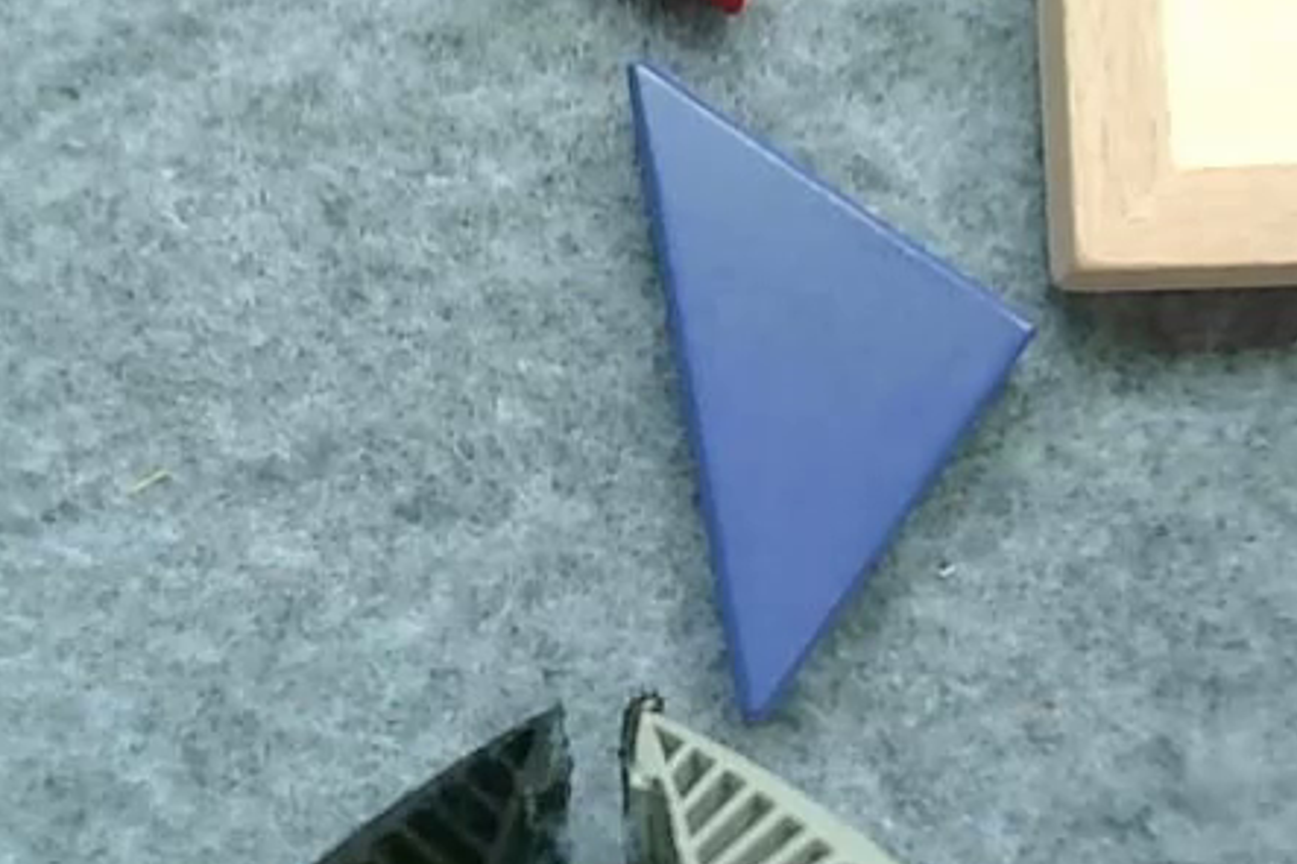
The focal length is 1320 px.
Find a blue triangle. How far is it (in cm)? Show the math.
Pixel: (847, 358)
Opposite edges: (683, 394), (1028, 331)
Span in the image = √((1028 - 683)² + (394 - 331)²) = 351 px
Actual span ≈ 3.3 cm
Depth = focal length · actual span / span in the image = 1320 · 3.3 / 351 = 12.4 cm
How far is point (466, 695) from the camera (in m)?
0.134
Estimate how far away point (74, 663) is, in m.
0.136
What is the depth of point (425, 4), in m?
0.139
